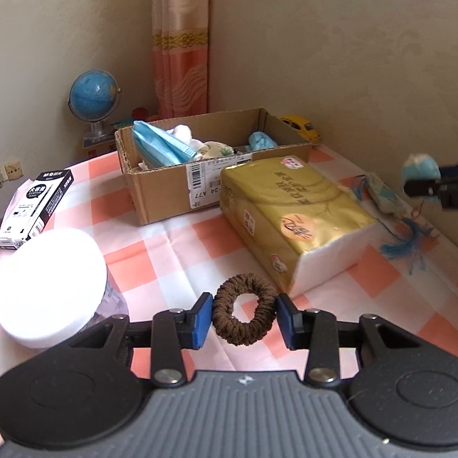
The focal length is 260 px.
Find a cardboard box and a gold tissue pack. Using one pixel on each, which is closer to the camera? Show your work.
Cardboard box: at (161, 193), depth ≈ 25.8 cm
Gold tissue pack: at (305, 228), depth ≈ 20.3 cm
Compare the depths: 20.3 < 25.8
Closer: gold tissue pack
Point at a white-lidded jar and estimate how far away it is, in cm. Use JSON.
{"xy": [59, 288], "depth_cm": 14.0}
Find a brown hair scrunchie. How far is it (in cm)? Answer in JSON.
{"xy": [237, 333], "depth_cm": 13.5}
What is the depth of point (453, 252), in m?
0.276
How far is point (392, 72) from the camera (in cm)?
29.0
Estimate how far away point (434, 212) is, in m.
0.318
